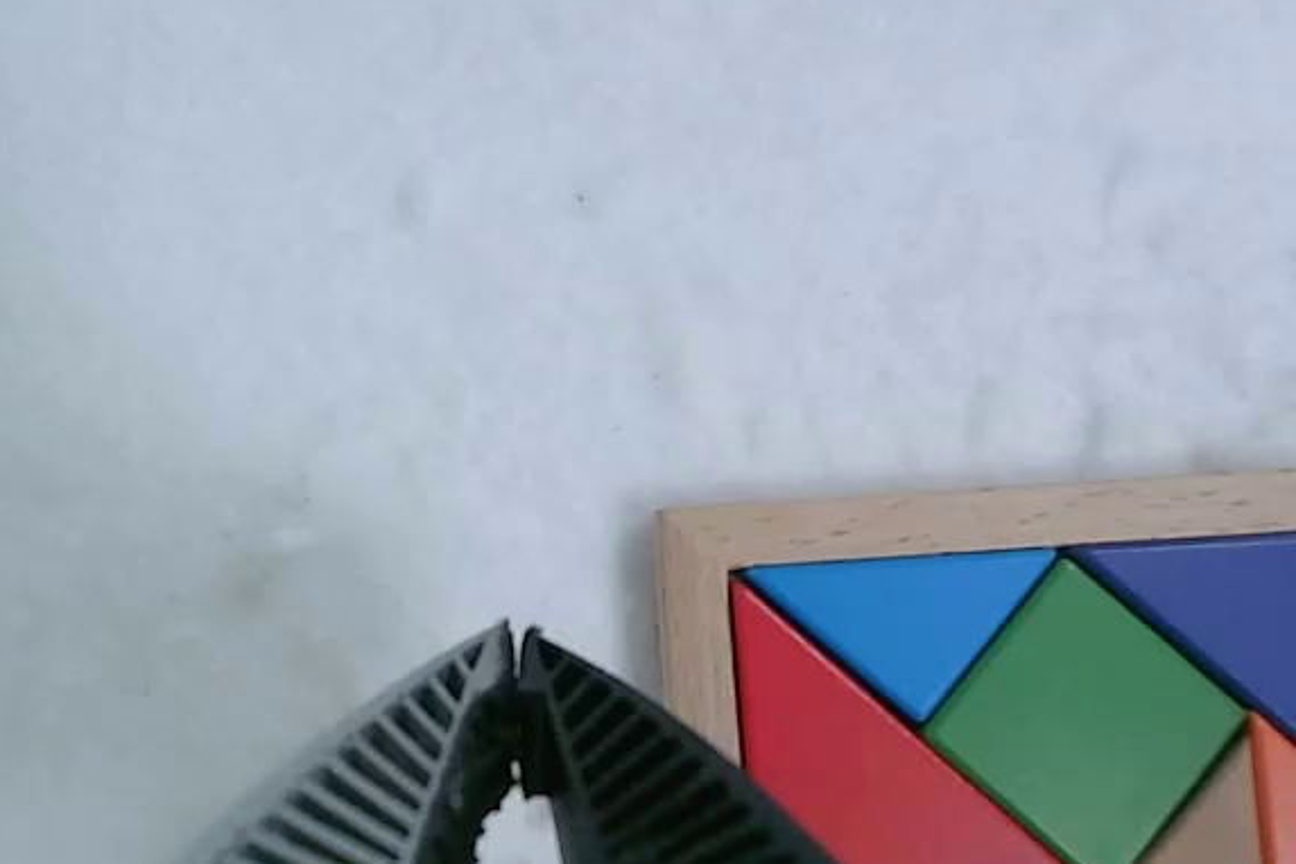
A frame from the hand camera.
Question: Planning a pinch grasp on the green square: how wide is it? Reply in plain English.
Answer: Somewhere near 3.4 cm.

Question: the depth at the light blue triangle? Reply in plain English.
Answer: I'd estimate 14.9 cm.

Question: how far is the green square @ 1082,722 from the light blue triangle @ 912,620 in real life
Reply in plain English.
Answer: Estimated: 2.8 cm.

